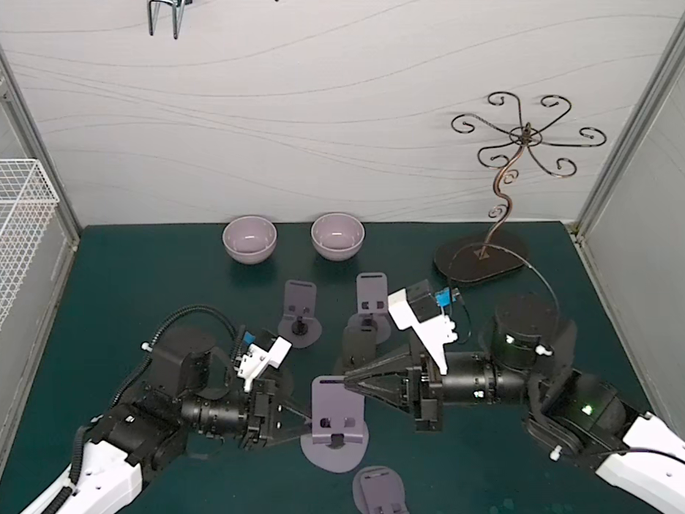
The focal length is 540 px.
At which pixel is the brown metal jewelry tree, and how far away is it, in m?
(463, 260), 1.169 m
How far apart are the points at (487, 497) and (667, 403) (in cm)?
43.3
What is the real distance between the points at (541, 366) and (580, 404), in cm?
5.6
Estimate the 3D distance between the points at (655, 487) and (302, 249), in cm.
79.6
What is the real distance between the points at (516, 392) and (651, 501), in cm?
14.4
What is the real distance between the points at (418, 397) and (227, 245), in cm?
66.7
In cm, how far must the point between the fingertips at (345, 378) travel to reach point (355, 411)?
4.2
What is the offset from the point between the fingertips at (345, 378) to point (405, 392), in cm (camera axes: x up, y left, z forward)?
-1.1, -6.3, -1.7
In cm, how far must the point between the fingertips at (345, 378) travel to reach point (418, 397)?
8.2
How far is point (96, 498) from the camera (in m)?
0.501
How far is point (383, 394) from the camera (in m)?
0.587
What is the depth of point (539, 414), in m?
0.515
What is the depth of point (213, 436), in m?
0.640
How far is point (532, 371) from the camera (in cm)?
51.7
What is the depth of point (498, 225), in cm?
110.5
